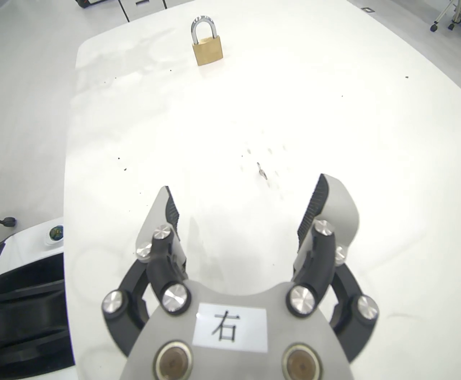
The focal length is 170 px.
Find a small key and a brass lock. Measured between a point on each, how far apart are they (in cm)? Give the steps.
Small key: pixel (262, 172), depth ≈ 19.5 cm
Brass lock: pixel (206, 46), depth ≈ 26.2 cm
Offset in the image plane ≈ 21.3 cm
Depth offset = 26.2 - 19.5 = 6.7 cm
Straight-line distance = √(offset in the image plane² + depth offset²) = √(21.3² + 6.7²) = 22.3 cm
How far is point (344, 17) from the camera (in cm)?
30.4
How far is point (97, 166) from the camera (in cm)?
22.9
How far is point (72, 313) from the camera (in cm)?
16.0
